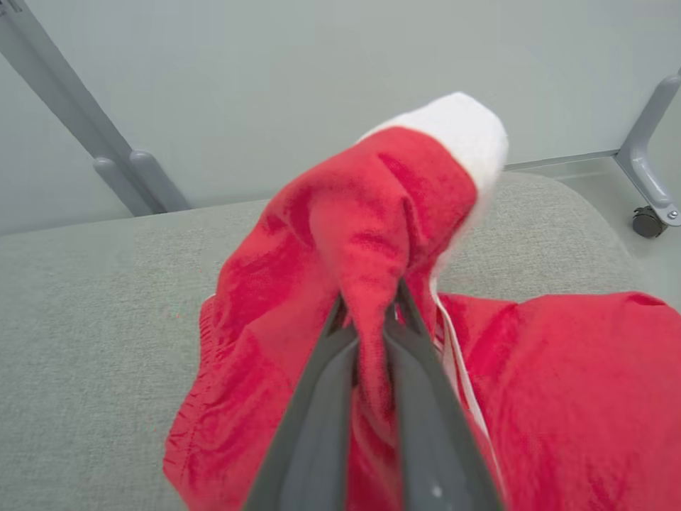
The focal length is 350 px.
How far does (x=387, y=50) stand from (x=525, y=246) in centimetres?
38.7

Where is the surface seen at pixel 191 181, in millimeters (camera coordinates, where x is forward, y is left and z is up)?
(689, 287, 143)

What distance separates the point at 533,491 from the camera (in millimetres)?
161

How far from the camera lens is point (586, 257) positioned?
272 millimetres

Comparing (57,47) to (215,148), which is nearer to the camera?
(57,47)

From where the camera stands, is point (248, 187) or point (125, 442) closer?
point (125, 442)

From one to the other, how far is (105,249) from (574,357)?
1.223 ft

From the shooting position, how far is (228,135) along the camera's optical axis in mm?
613

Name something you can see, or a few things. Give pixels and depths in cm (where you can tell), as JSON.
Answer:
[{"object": "garment", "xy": [360, 233]}, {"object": "caster", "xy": [648, 213], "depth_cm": 65.4}]

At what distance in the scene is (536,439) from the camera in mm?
172

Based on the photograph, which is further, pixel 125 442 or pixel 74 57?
pixel 74 57

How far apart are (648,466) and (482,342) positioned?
3.91 inches

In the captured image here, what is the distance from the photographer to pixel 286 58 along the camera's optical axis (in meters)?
0.515

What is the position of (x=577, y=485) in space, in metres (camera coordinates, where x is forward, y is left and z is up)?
(0.159, -0.114, -0.111)

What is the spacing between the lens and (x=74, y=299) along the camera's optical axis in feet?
0.923

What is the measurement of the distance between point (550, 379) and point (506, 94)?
0.554m

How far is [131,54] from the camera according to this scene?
0.493m

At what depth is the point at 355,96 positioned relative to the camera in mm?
571
